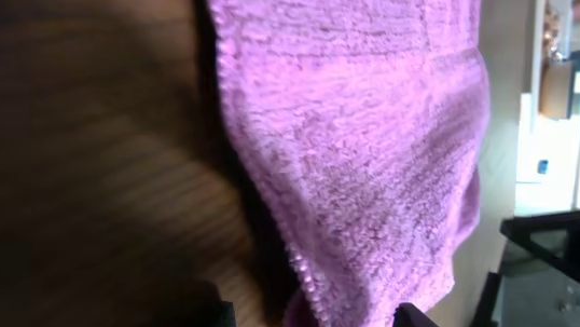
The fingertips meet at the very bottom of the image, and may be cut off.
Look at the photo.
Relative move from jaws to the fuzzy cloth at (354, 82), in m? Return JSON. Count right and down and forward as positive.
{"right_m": 0.019, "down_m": -0.050, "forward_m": 0.077}
